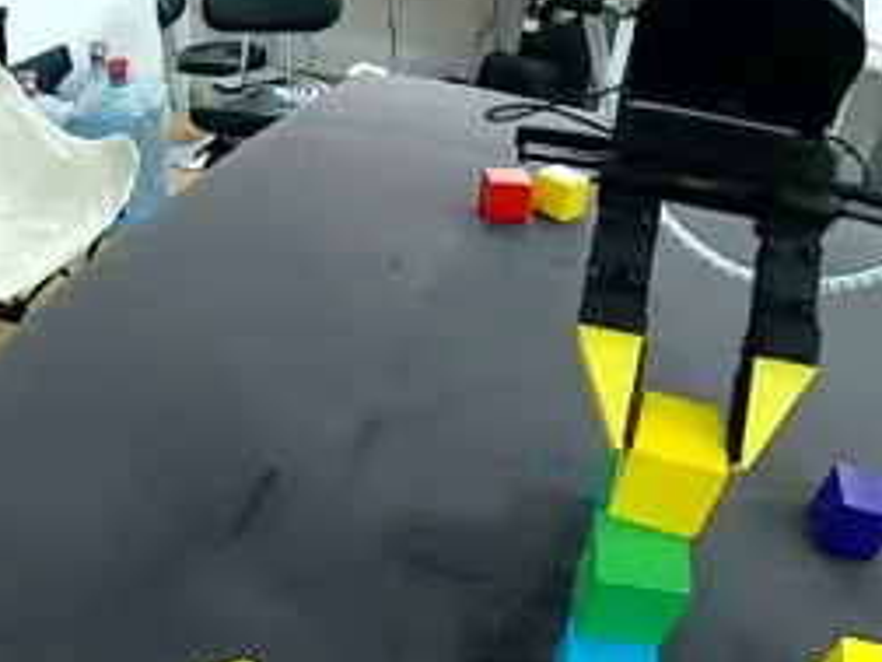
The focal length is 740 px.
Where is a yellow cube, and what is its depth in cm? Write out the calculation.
Location: (670, 488)
Edges: (656, 526), (693, 401)
Span in the image = √((693 − 656)² + (526 − 401)²) = 130 px
Actual span ≈ 4.1 cm
Distance from the camera = focal length × actual span / span in the image = 740 × 4.1 / 130 = 23.3 cm
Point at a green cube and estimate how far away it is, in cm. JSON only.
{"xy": [638, 583], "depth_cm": 21.5}
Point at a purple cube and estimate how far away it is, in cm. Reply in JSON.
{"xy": [855, 506], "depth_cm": 30.5}
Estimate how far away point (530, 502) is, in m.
0.317
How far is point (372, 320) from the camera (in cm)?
40.0
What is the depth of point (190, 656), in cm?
22.8
